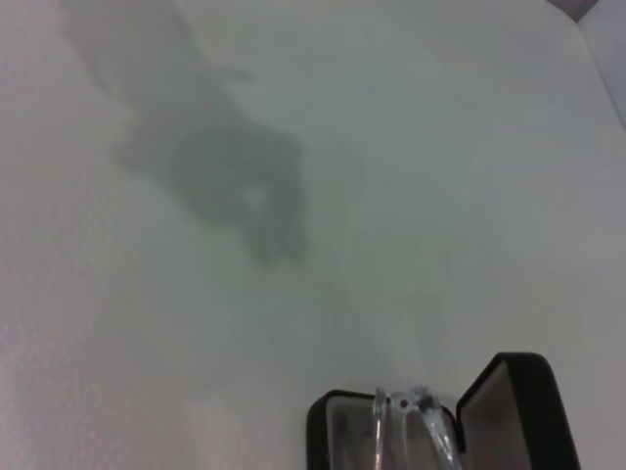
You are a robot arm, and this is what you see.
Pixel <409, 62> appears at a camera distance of 49 centimeters.
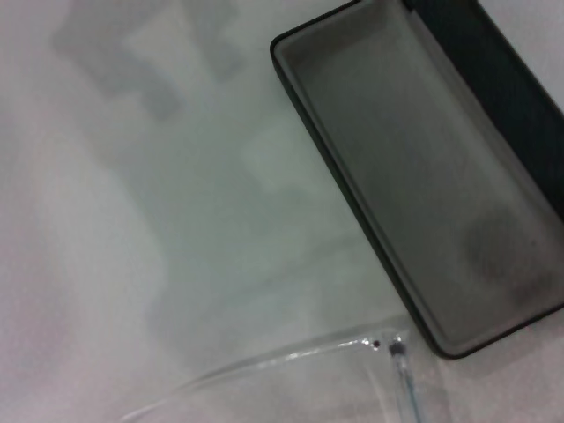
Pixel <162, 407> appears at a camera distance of 23 centimeters.
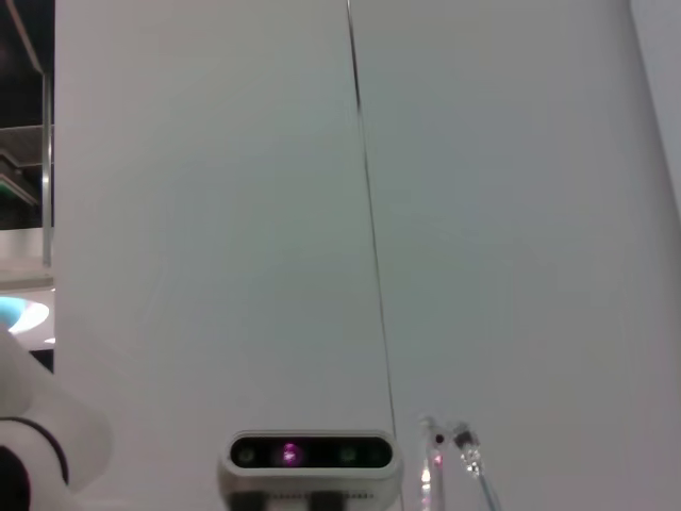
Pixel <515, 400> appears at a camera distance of 75 centimeters.
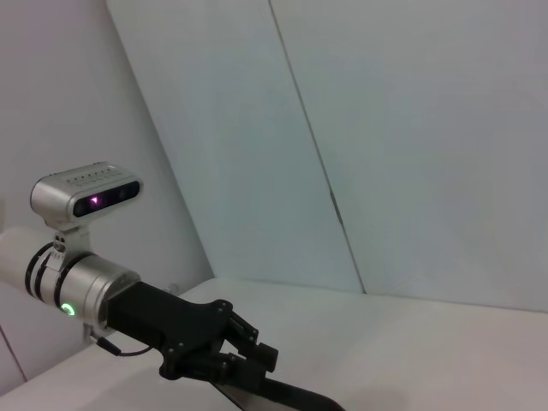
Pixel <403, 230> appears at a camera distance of 68 centimeters.
